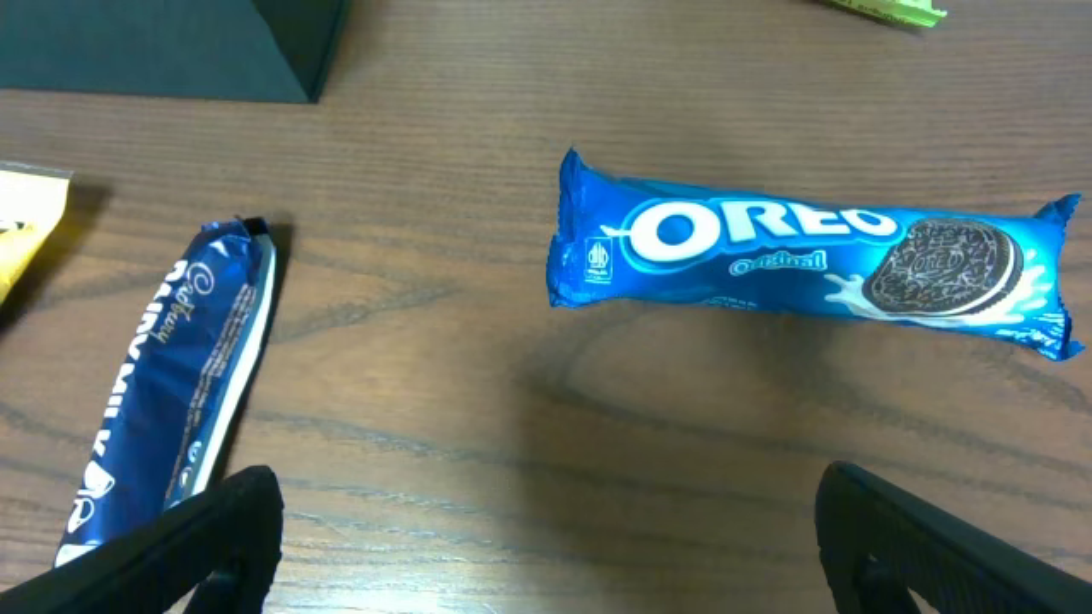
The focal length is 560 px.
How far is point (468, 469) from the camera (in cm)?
19.8
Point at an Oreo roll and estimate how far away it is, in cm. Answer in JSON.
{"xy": [802, 253], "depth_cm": 18.2}
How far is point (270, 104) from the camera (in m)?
0.264
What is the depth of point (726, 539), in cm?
18.8
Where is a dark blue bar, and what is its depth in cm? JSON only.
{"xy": [171, 384], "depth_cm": 19.2}
